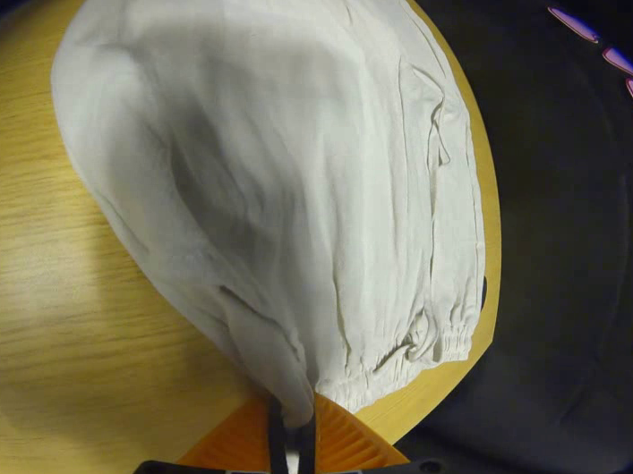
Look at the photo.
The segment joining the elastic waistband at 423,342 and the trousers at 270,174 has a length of 0.169m.
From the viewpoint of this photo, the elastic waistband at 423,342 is 0.189m away.
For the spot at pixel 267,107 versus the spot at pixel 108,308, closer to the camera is the spot at pixel 108,308.
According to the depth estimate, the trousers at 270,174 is 0.117m from the camera.
